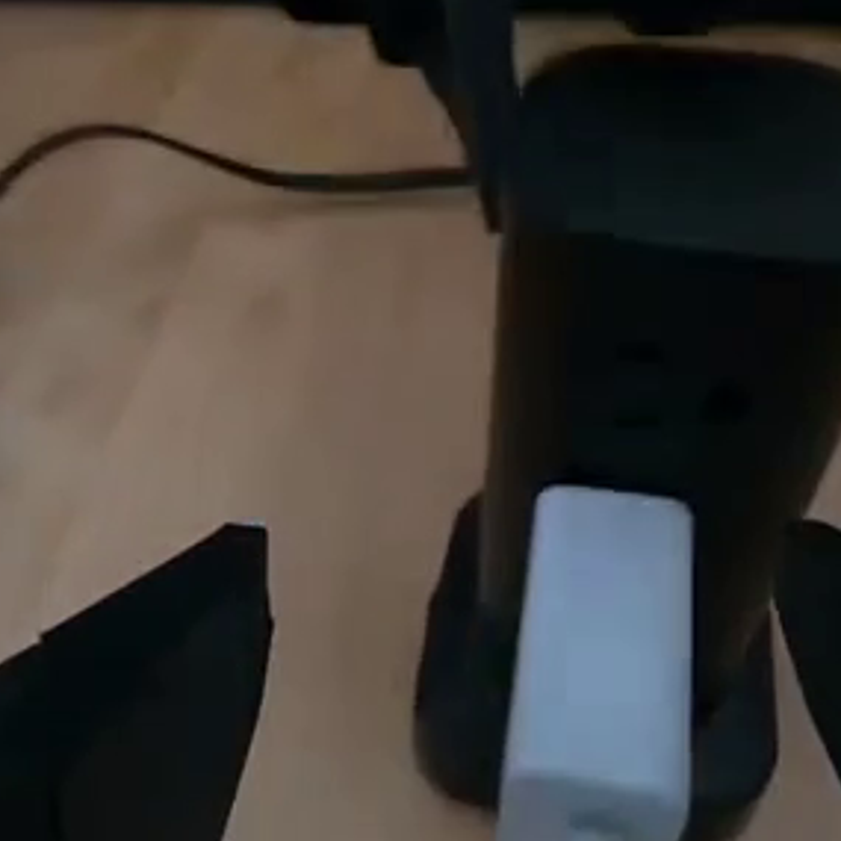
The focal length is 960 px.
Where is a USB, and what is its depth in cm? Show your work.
Position in the image: (594, 691)
Edges: (511, 695), (691, 713)
Size in pixels = √((691 − 511)² + (713 − 695)²) = 181 px
Real size ≈ 2.3 cm
Depth = focal length × real size ÷ size in pixels = 960 × 2.3 ÷ 181 = 12.2 cm
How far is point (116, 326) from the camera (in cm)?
33.2
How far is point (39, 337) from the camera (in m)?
0.33
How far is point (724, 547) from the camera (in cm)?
14.9
